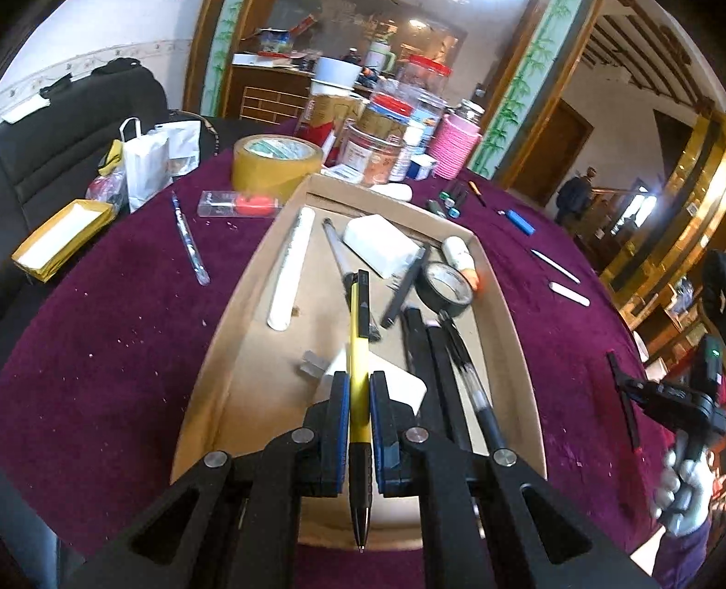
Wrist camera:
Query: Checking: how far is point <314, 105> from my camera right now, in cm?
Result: about 33.9 cm
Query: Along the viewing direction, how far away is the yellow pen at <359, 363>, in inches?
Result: about 4.7 in
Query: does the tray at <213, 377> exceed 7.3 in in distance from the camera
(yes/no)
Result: no
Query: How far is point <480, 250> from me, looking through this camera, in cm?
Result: about 29.8 cm
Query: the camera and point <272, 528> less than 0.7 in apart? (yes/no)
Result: no
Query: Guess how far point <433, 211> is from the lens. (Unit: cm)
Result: about 39.5 cm
